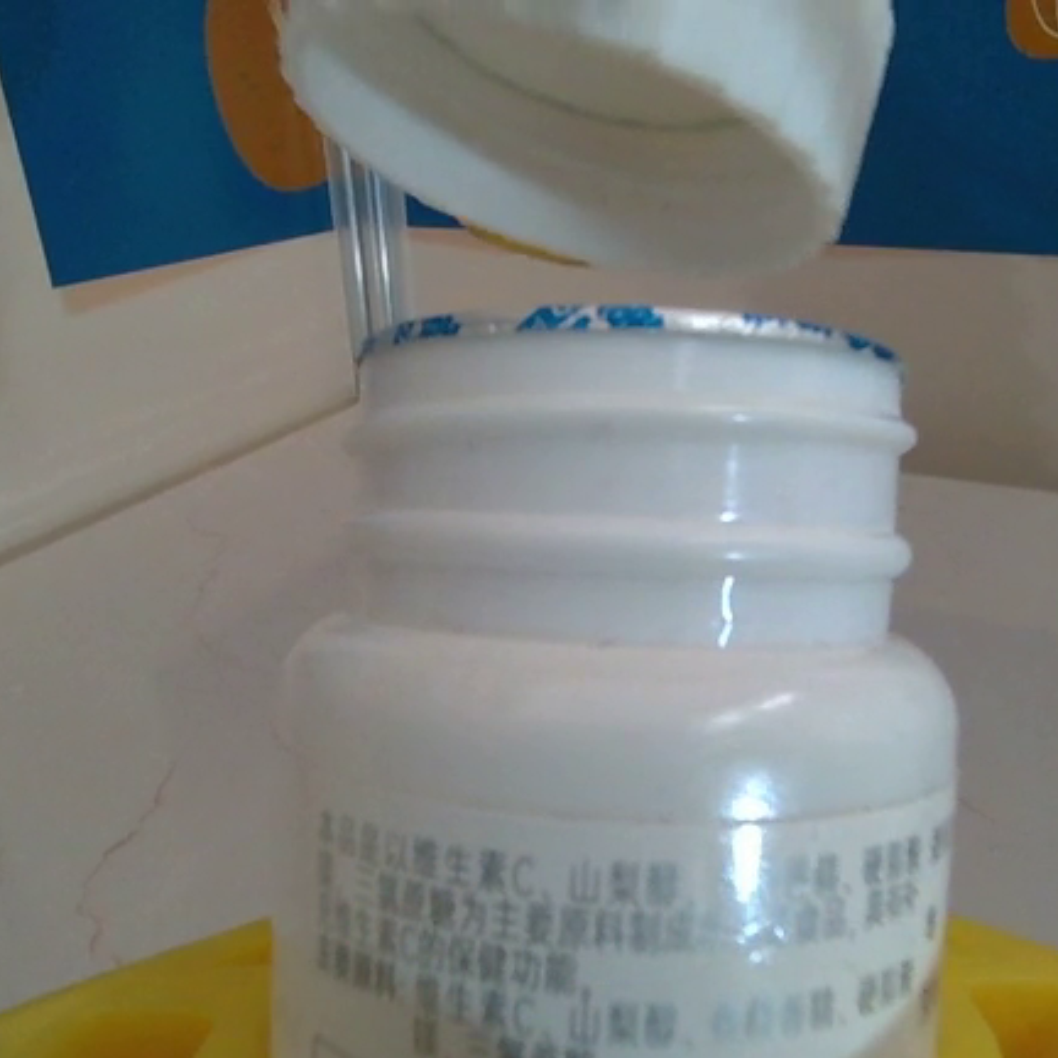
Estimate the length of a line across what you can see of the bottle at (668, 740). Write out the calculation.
True size ≈ 4.1 cm
Edges: (290, 740), (956, 740)
Size in pixels = 956 - 290 = 666 px
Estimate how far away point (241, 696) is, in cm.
38.8
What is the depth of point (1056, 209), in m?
0.555
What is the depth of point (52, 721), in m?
0.374
